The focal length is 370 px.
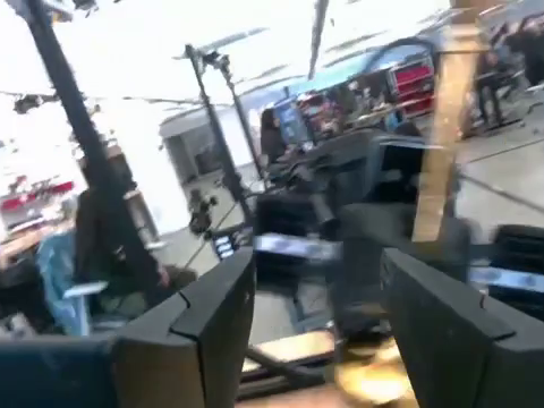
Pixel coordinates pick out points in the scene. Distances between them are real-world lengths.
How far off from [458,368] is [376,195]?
18.7 cm

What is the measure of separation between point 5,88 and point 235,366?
4.260m

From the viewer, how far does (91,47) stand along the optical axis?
4.034m

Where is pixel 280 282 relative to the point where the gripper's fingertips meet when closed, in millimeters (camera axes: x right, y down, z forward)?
(-10, 32, 122)

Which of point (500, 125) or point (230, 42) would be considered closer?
point (230, 42)

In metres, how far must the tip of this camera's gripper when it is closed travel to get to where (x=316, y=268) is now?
0.122

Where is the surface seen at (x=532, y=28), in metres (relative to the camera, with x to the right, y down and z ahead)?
(3.593, -2.418, 4.848)

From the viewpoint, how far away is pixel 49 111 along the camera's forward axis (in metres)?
4.327

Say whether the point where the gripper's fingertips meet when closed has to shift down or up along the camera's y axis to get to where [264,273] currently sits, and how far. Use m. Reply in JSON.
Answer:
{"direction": "down", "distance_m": 0.026}

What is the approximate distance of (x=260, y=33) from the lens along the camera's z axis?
14.633ft

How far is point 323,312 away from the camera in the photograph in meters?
2.203

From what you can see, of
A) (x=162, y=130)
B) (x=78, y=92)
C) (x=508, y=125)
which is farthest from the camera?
(x=508, y=125)

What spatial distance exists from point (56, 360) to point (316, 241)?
0.654 ft

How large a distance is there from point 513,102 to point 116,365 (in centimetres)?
667.6

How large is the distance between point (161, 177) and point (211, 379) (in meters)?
5.023

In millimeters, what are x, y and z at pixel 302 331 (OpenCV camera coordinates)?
(179, 752, 2163)

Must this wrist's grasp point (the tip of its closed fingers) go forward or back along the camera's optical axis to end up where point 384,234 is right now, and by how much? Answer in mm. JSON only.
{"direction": "forward", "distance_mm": 89}

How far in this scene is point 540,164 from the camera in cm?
391.0

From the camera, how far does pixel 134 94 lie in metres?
4.562

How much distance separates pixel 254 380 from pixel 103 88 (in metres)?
4.422

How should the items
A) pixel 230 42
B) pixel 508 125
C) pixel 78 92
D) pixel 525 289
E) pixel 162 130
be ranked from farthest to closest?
pixel 508 125 > pixel 162 130 > pixel 230 42 > pixel 78 92 > pixel 525 289

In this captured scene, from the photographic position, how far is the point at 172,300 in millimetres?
72

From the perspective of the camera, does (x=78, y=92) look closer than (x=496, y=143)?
Yes

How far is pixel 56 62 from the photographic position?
646 mm

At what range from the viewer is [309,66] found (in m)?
4.645

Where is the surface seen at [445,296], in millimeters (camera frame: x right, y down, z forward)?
(35, 19, 72)

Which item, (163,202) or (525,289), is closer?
(525,289)
